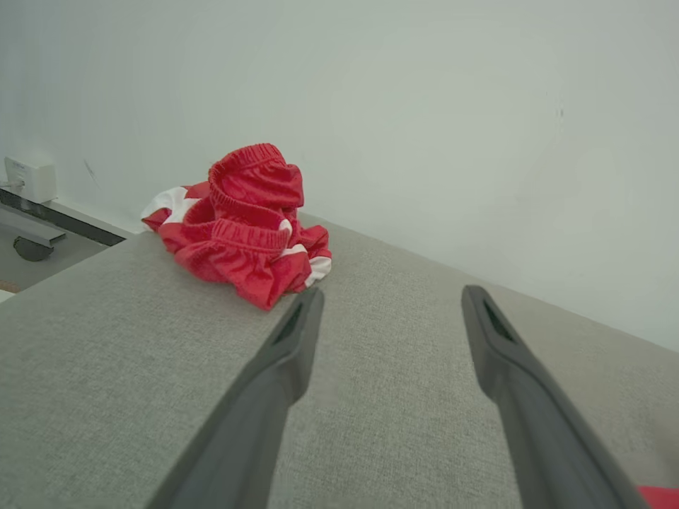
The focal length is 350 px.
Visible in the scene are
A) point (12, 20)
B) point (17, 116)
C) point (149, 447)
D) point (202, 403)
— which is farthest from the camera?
point (17, 116)

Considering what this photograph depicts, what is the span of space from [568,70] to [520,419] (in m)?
0.630

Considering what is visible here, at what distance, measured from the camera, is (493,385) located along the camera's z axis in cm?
7.5

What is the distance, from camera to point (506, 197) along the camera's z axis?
60.2 cm

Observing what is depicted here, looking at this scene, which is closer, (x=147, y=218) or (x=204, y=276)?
(x=204, y=276)

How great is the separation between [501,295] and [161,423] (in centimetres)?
36.8

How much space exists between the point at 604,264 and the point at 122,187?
102.6cm

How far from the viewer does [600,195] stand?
555 mm

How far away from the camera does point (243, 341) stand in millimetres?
258

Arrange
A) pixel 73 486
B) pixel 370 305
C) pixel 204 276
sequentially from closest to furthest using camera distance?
pixel 73 486, pixel 204 276, pixel 370 305

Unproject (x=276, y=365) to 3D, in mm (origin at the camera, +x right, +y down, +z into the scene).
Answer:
(-13, 24, 78)

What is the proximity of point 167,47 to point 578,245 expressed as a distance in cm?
85.0

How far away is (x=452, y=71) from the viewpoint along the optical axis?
21.42 inches

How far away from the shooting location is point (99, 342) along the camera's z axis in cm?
24.1

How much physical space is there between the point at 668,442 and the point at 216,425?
0.367 metres

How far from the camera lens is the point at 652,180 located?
20.55 inches

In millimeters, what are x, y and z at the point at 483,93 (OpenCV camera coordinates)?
(236, -266, 544)

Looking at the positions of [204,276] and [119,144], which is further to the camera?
[119,144]

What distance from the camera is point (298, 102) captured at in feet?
2.093

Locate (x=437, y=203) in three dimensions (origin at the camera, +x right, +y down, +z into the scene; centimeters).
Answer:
(18.4, -9.5, 64.2)

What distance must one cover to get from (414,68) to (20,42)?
81.9 centimetres

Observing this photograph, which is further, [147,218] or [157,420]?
[147,218]

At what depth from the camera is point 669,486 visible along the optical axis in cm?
21.5
